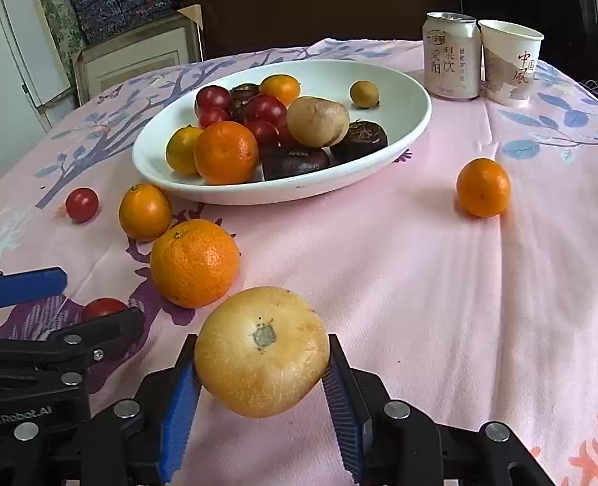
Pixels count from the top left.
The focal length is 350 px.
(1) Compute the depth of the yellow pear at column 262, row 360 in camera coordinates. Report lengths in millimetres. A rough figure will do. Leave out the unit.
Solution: 95
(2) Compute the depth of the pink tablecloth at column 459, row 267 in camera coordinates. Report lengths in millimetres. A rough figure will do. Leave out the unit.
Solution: 176
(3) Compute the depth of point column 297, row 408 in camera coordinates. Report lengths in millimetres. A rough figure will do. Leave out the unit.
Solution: 135
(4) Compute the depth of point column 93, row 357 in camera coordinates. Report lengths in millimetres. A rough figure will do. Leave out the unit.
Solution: 114
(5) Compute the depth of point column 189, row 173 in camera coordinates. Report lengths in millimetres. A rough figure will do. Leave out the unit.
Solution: 255
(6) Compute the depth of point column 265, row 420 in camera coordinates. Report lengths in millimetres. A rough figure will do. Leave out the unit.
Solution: 133
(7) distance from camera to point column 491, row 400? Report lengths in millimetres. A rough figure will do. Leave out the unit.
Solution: 121
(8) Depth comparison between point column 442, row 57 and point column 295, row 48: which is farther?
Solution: point column 295, row 48
